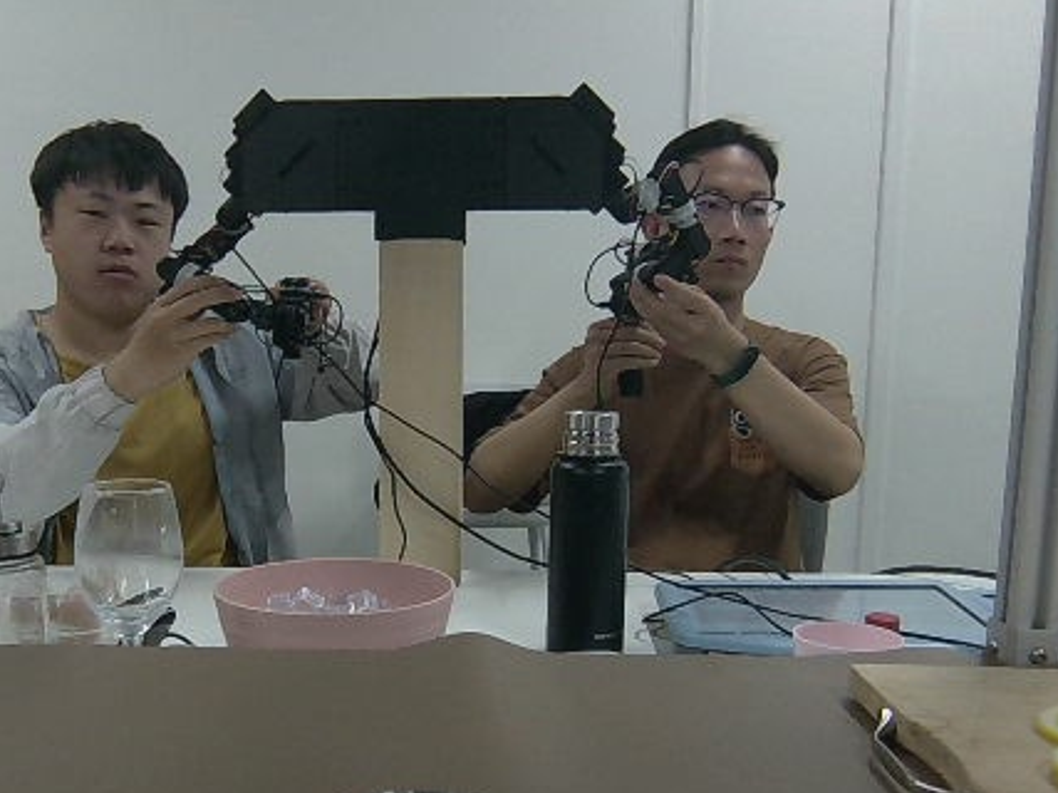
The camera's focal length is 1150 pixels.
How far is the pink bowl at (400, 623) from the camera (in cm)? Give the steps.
Physical size ≈ 17.8 cm
Edge pixels: (216, 603), (449, 603)
Apparent size = 449 − 216 = 233 px
Distance = focal length × physical size / apparent size = 1150 × 17.8 / 233 = 87.9 cm
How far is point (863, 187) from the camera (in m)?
2.493
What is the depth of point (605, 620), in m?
1.032
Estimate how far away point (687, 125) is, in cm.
249.6
